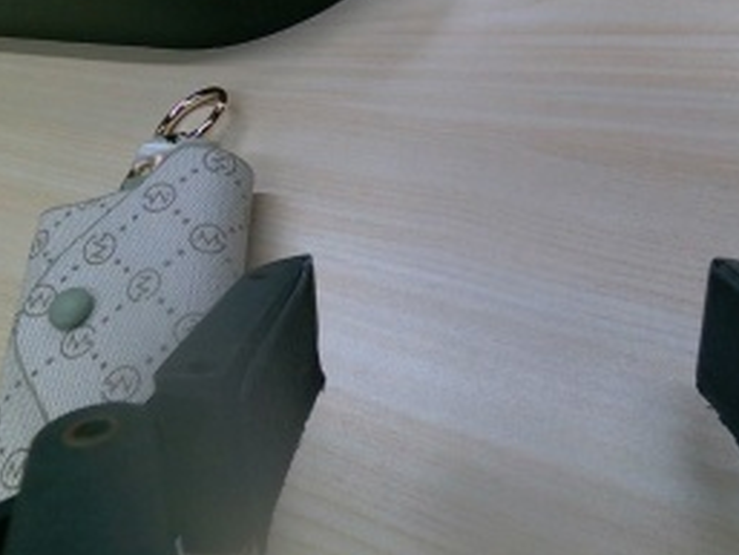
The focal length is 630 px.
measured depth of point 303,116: 0.196m
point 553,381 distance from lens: 0.133m
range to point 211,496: 0.072m
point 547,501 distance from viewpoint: 0.123m
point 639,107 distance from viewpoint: 0.153m
